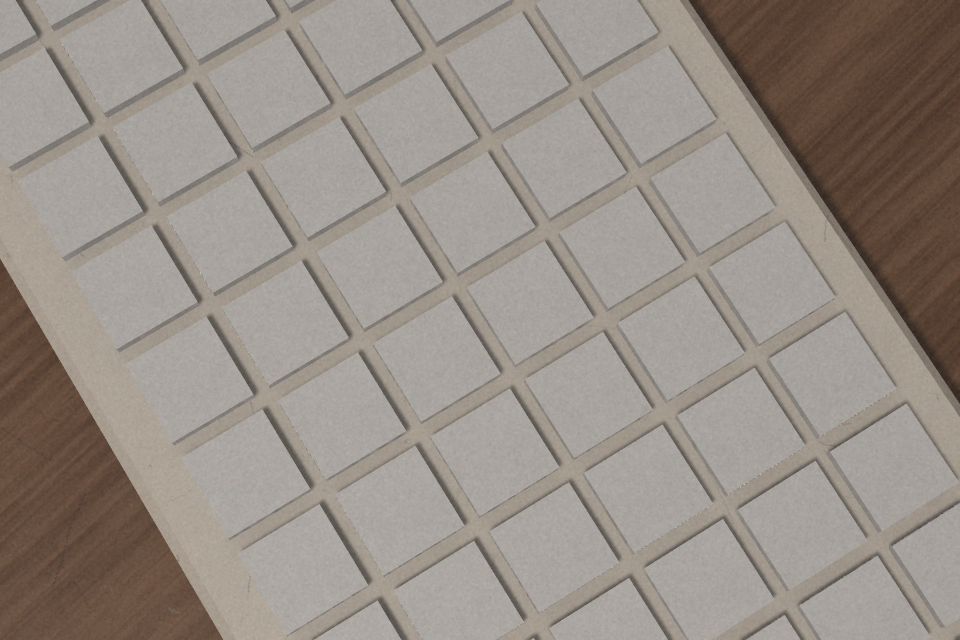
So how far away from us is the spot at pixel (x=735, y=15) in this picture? 364 mm
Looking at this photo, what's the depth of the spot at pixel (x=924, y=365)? 337 mm
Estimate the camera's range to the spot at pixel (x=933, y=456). 330 mm
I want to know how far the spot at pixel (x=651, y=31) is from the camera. 345 mm
